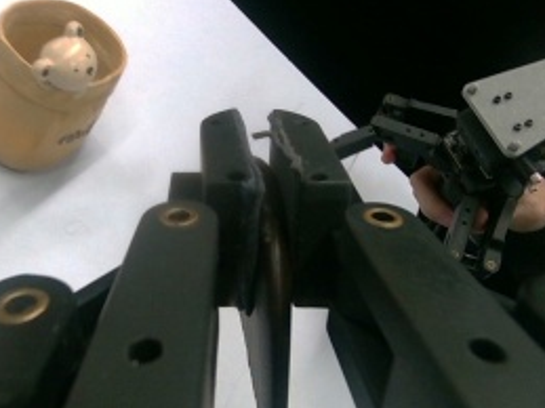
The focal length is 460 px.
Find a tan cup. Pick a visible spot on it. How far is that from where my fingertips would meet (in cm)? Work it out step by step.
Where the fingertips would meet: at (245, 173), depth ≈ 10.8 cm
Tan cup: at (41, 85), depth ≈ 23.5 cm
Ahead = object depth - fingertip depth = 23.5 - 10.8 = 12.7 cm
Right of the fingertips ≈ -10.0 cm
Down from the fingertips ≈ -5.1 cm
Straight-line distance = √(ahead² + right² + down²) = √(12.7² + (-10.0)² + (-5.1)²) = 16.9 cm
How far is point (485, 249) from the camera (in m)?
0.306
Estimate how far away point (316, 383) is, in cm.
33.5
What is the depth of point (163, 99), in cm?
40.7
